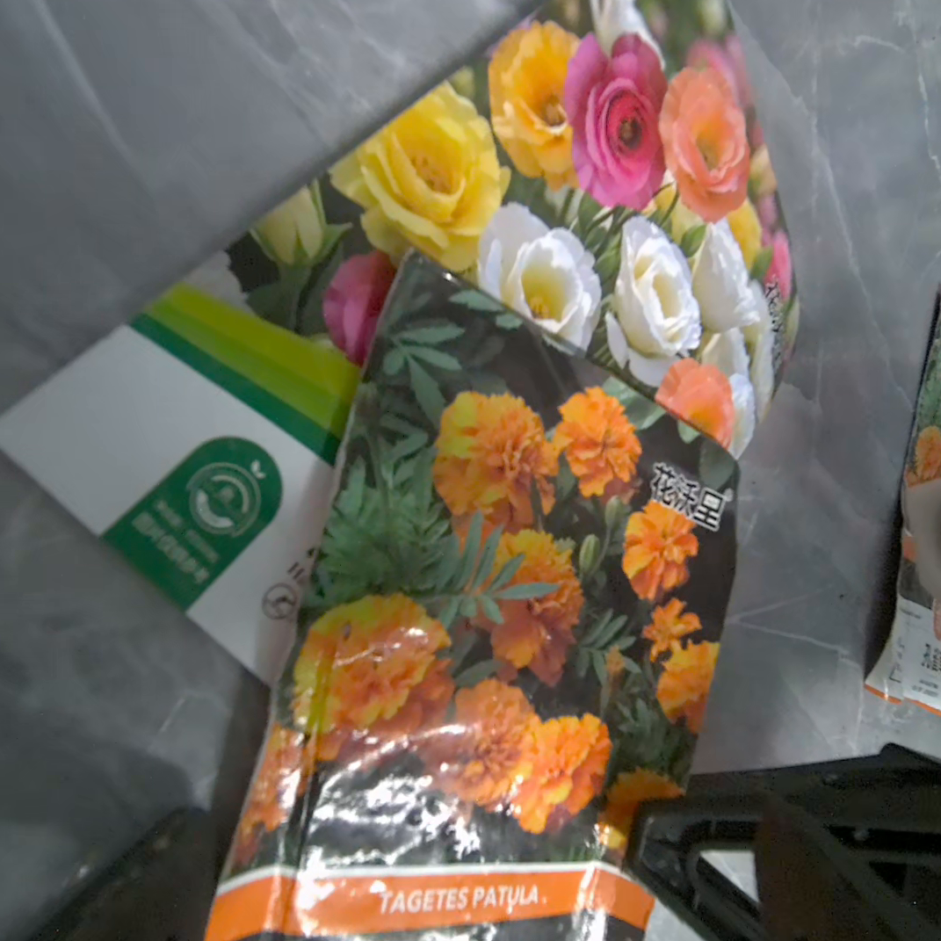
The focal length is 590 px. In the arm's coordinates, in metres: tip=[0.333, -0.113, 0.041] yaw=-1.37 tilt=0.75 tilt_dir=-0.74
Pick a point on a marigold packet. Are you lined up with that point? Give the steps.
Marigold packet: at (498, 682)
Spot straight below the gripper: (420, 773)
Error right in the image ≈ 0.017 m
Error up in the image ≈ 0.014 m
Image right, in the arm's axes = (cos(yaw), sin(yaw)) = (cos(-1.37), sin(-1.37)) = (0.199, -0.980)
Image up, in the arm's axes = (-sin(yaw), cos(yaw)) = (0.980, 0.199)
Move = error right * image right + error up * image up = 0.017 * (0.199, -0.980) + 0.014 * (0.980, 0.199) = (0.017, -0.014) m
Goal = tip + move = (0.333, -0.113) + (0.017, -0.014) = (0.350, -0.127) m
Length of the move = sqrt(0.017^2 + (-0.014)^2) = 0.022 m
Lined up (within 0.02 m)? 0.022 >= 0.02, so no
